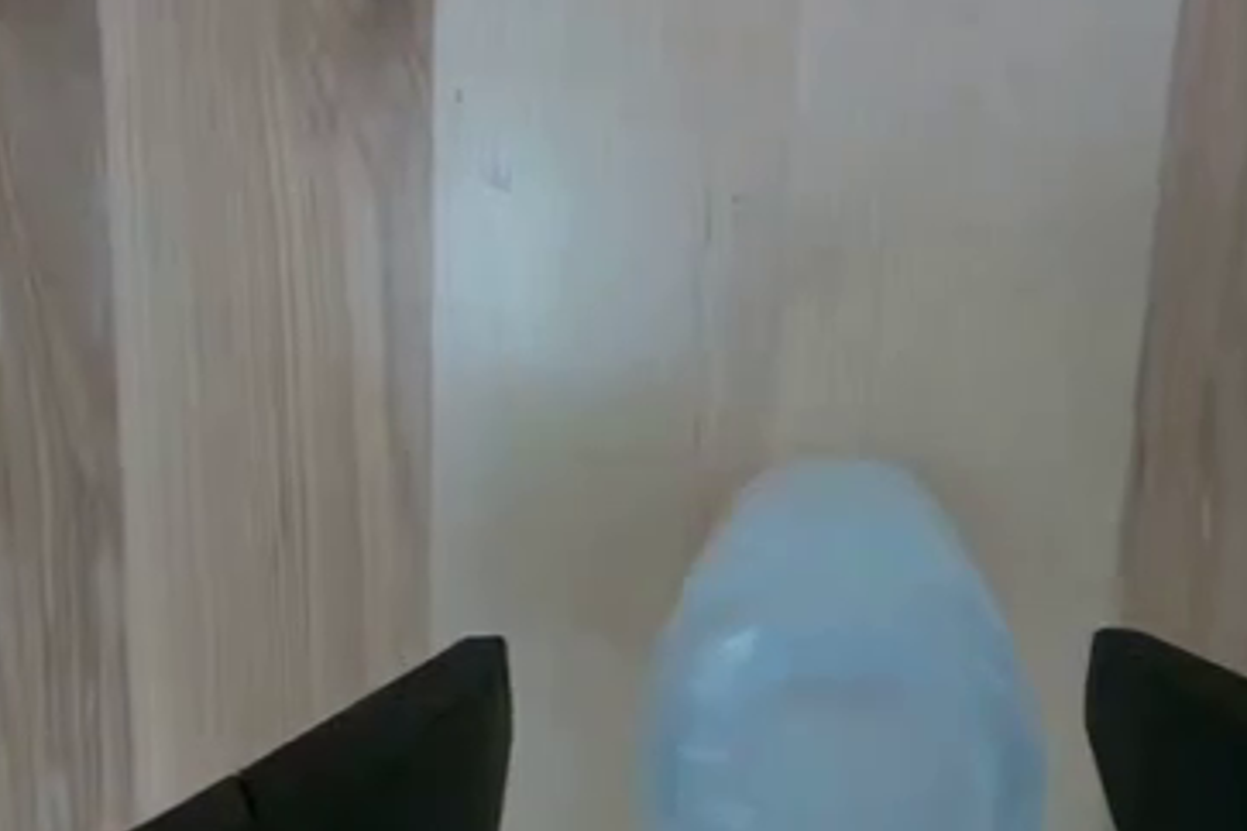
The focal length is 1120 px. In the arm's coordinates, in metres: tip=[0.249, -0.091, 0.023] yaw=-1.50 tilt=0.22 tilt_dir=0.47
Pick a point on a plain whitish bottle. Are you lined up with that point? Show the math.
Plain whitish bottle: pixel (839, 715)
Going straight down, the gripper lands at: (796, 687)
Error right in the picture ~ 0.003 m
Error up in the picture ~ 0.003 m
Picture right, in the arm's axes = (cos(yaw), sin(yaw)) = (cos(-1.50), sin(-1.50)) = (0.071, -0.997)
Picture up, in the arm's axes = (-sin(yaw), cos(yaw)) = (0.997, 0.071)
Move = error right * picture right + error up * picture up = 0.003 * (0.071, -0.997) + 0.003 * (0.997, 0.071) = (0.003, -0.003) m
New position = tip + move = (0.249, -0.091) + (0.003, -0.003) = (0.252, -0.094) m
Length of the move = sqrt(0.003**2 + (-0.003)**2) = 0.004 m
Lined up (within 0.02 m)? 0.004 < 0.02, so yes
